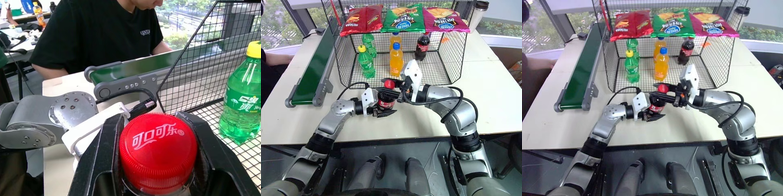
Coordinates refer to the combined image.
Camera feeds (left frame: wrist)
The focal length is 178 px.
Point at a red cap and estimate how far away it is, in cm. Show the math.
Location: (157, 152)
Endpoints: (158, 113), (158, 195)
Size in the image = 195 − 113 = 82 px
Physical size ≈ 3.3 cm
Depth = focal length × physical size ÷ size in the image = 178 × 3.3 ÷ 82 = 7.2 cm
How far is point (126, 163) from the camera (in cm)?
6.6
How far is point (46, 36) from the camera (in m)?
0.617
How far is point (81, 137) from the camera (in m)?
0.128
